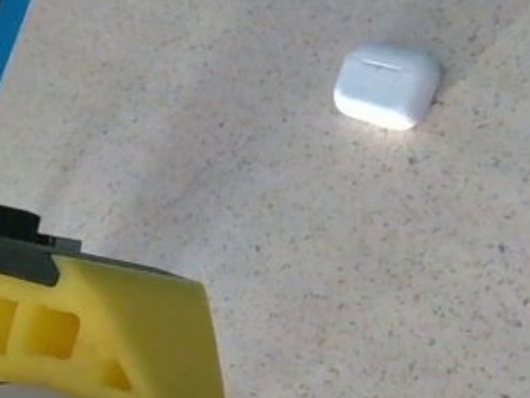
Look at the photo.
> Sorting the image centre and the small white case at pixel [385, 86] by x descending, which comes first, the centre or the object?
the object
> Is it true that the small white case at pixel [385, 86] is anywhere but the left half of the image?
yes
